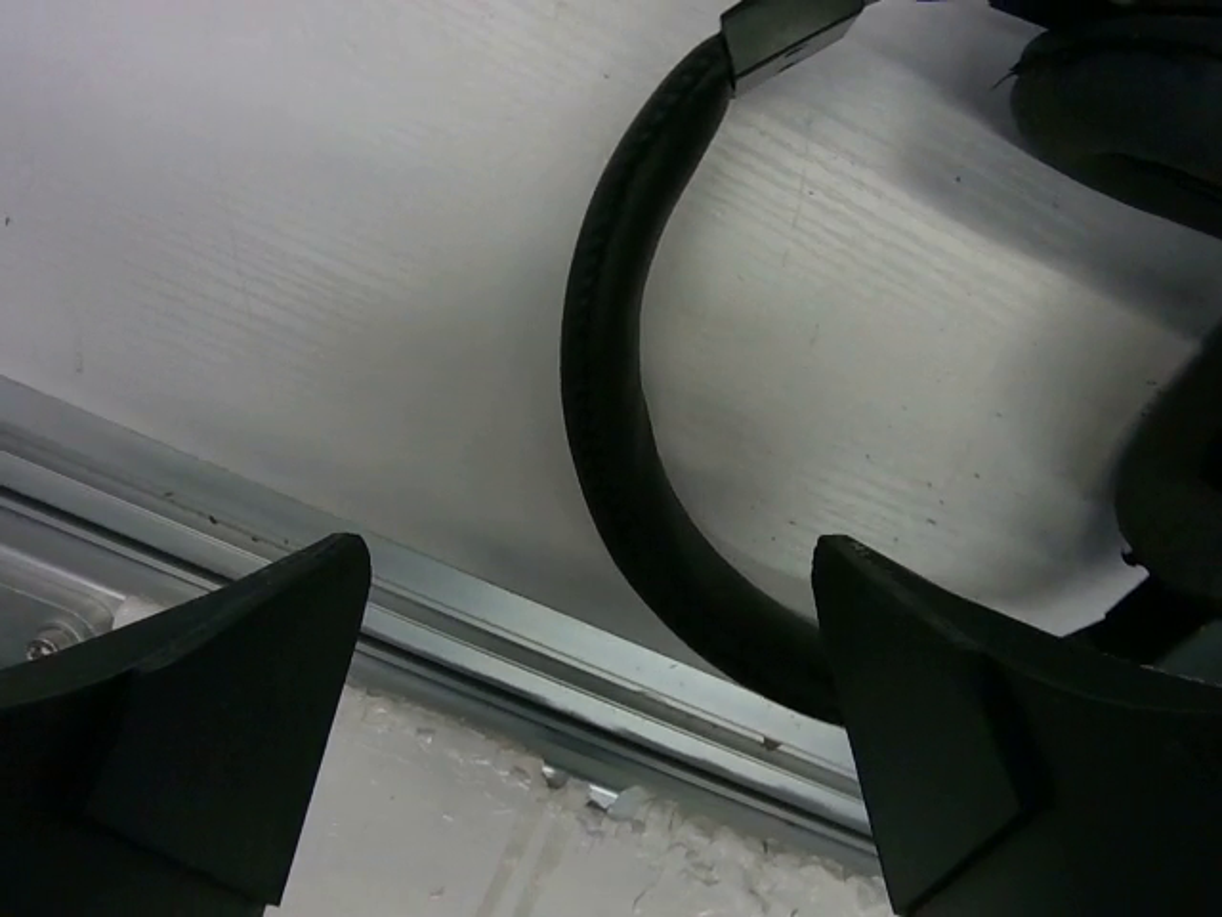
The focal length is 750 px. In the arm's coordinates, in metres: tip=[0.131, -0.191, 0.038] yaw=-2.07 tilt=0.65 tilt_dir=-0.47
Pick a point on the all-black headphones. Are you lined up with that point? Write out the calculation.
All-black headphones: at (1117, 86)
Where the gripper would land if it went straight down: (591, 525)
Gap right in the picture: about 0.088 m
Gap up in the picture: about 0.082 m
Picture right, in the arm's axes = (cos(yaw), sin(yaw)) = (cos(-2.07), sin(-2.07)) = (-0.479, -0.878)
Picture up, in the arm's axes = (-sin(yaw), cos(yaw)) = (0.878, -0.479)
Move = gap right * picture right + gap up * picture up = 0.088 * (-0.479, -0.878) + 0.082 * (0.878, -0.479) = (0.030, -0.117) m
Target = tip + move = (0.131, -0.191) + (0.030, -0.117) = (0.161, -0.308) m
Distance to move = sqrt(0.030^2 + (-0.117)^2) = 0.121 m
Lined up (within 0.02 m)? 0.121 >= 0.02, so no
